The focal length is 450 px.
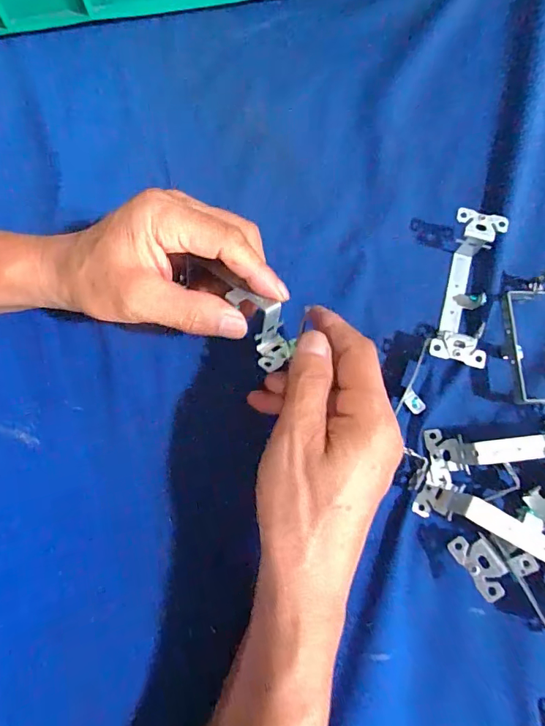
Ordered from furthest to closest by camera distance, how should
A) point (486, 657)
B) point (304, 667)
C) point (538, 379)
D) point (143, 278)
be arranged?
point (538, 379), point (486, 657), point (143, 278), point (304, 667)

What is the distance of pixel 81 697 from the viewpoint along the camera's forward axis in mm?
269

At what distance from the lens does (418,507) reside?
0.278 metres

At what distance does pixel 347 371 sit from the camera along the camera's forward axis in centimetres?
23.1

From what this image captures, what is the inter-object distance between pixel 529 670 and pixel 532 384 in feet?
0.531

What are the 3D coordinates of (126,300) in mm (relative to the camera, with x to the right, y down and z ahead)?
(-77, -33, 235)

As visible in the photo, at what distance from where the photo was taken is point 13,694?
10.45 inches

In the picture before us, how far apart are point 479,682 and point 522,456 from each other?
0.127 m

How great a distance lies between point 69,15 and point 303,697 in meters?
0.489

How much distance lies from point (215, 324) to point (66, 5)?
31.7 cm

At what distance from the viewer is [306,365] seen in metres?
0.232

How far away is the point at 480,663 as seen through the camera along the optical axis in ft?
0.849

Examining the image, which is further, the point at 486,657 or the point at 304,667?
the point at 486,657

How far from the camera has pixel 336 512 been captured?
0.672ft

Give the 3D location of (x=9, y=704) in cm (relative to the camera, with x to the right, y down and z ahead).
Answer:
(-14.8, 19.1, 26.3)

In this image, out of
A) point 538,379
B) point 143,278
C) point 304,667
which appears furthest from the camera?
point 538,379

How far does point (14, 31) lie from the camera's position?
0.354 metres

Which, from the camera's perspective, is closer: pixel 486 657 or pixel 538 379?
pixel 486 657

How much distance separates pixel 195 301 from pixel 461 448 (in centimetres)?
18.4

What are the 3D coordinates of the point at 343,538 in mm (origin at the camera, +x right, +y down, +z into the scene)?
(32, 79, 207)

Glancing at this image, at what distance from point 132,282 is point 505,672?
0.971 ft

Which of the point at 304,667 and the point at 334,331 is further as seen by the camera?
the point at 334,331

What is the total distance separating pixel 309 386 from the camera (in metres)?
0.226
